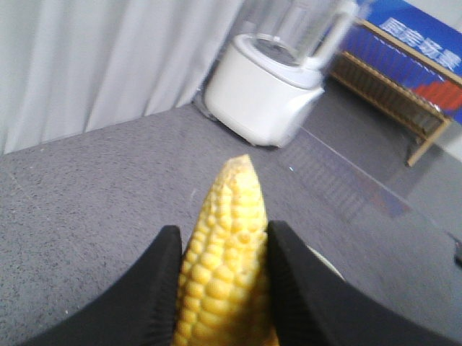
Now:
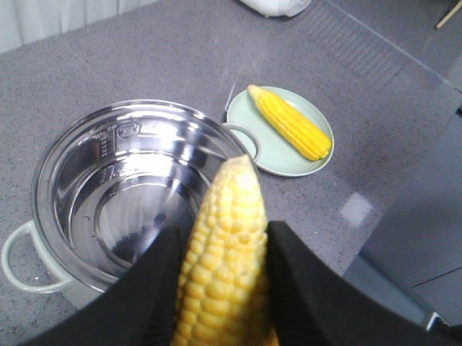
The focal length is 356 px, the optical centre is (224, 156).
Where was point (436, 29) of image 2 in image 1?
[406, 166]
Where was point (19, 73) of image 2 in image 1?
out of view
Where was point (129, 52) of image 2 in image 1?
[96, 184]
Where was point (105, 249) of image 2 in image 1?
out of view
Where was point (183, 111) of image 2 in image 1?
hidden
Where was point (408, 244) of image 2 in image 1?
out of view
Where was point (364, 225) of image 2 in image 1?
out of view
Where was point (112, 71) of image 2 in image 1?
[71, 211]
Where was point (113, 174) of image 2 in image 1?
out of view
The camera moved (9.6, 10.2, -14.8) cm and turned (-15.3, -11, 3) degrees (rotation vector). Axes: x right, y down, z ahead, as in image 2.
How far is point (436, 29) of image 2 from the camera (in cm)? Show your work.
In image 1: (406, 166)
Lens distortion: small
Without the rotation = (406, 166) rotated by (15.3, 11, -3) degrees = (510, 50)
Disparity in x = 510 − 436 = 74 px
Pixels from centre = 510 − 224 = 286 px
Depth = (focal length × move right − pixels from centre × move ahead) ÷ disparity = (356 × 9.6 − 286 × (-14.8)) ÷ 74 = (3417.6 − (-4232.8)) ÷ 74 = 7650.4 ÷ 74 = 103.4 cm
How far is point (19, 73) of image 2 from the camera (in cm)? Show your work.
In image 1: out of view, so can't triangulate
Estimated depth ≈ 57.8 cm
